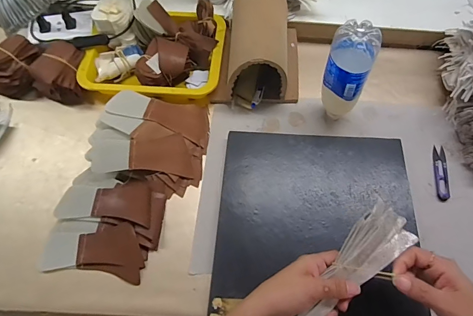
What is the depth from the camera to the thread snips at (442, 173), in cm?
57.7
